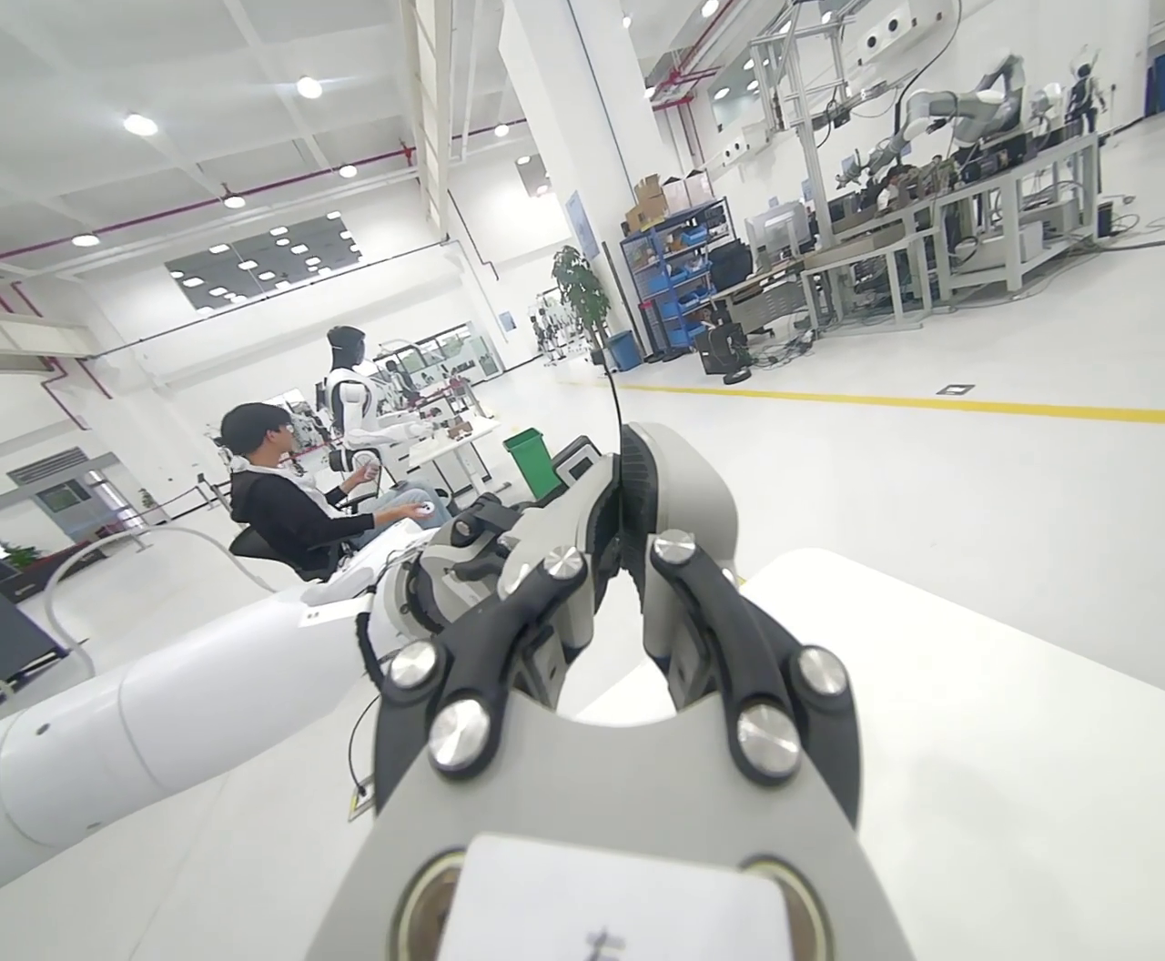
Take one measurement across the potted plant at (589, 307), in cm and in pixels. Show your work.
Actual span ~ 130.5 cm
Opposite edges: (559, 251), (606, 339)
Apparent span = sqrt((606 - 559)**2 + (339 - 251)**2) = 100 px
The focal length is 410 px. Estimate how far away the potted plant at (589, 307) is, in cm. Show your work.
Distance = focal length * actual span / apparent span = 410 * 130.5 / 100 = 535.0 cm
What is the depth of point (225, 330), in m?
5.64
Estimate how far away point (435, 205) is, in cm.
625.3
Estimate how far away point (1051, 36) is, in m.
3.70
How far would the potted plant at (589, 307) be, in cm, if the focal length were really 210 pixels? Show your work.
Distance = focal length * actual span / apparent span = 210 * 130.5 / 100 = 274.1 cm
